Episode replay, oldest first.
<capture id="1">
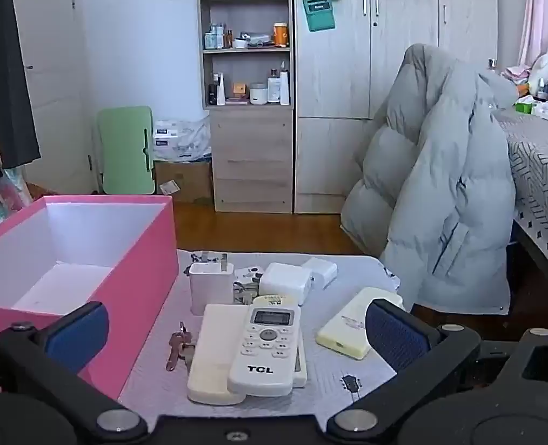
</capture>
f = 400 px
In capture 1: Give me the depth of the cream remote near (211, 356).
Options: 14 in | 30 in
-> 14 in
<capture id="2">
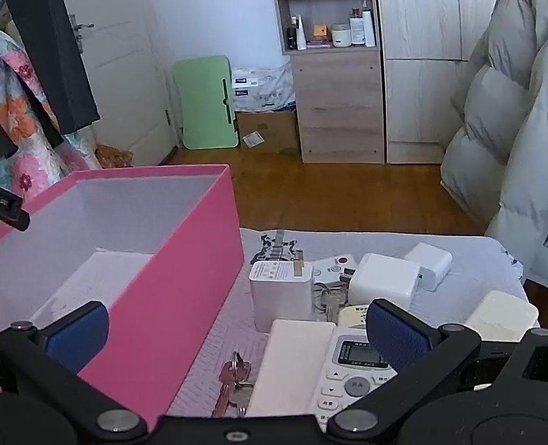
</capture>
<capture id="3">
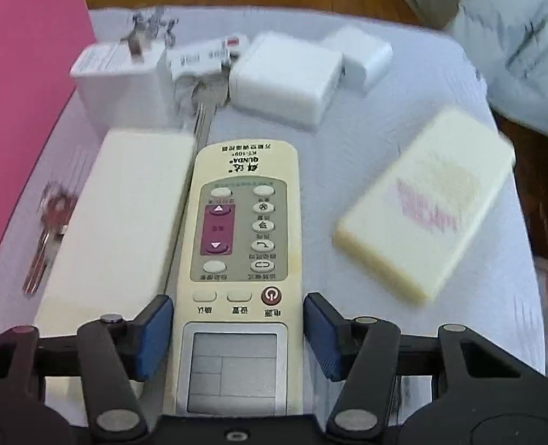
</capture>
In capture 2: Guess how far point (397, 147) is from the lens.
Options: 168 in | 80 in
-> 80 in
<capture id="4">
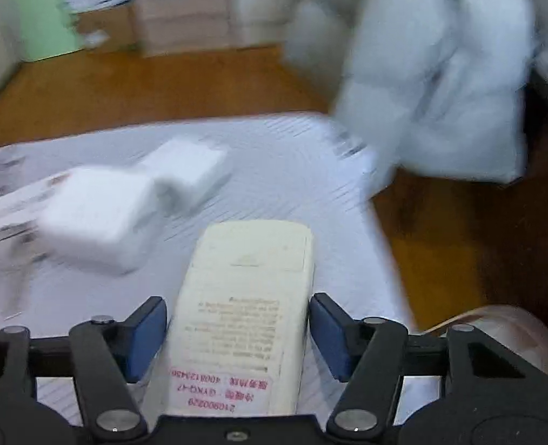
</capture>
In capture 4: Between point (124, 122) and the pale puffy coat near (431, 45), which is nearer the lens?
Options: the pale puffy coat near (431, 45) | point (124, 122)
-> the pale puffy coat near (431, 45)
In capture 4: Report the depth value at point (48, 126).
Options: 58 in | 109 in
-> 58 in
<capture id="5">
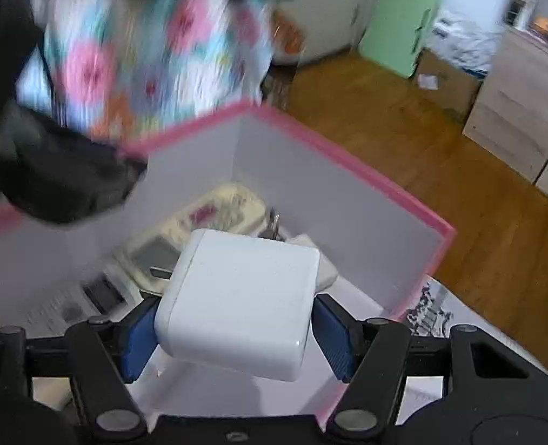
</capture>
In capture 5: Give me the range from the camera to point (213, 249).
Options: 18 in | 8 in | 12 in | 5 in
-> 5 in
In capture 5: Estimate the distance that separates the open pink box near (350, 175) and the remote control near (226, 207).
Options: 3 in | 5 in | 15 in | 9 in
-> 5 in
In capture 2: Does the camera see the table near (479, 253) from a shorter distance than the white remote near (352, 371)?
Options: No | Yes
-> No
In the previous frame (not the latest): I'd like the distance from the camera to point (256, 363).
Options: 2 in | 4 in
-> 4 in
